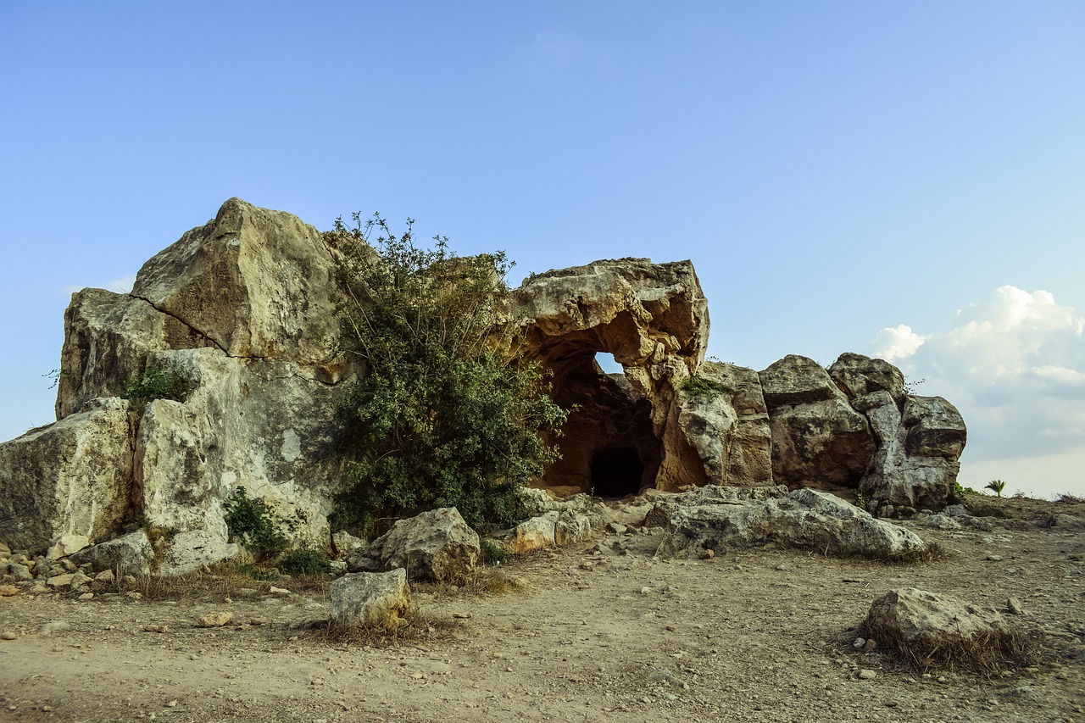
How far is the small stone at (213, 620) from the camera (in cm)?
666.8
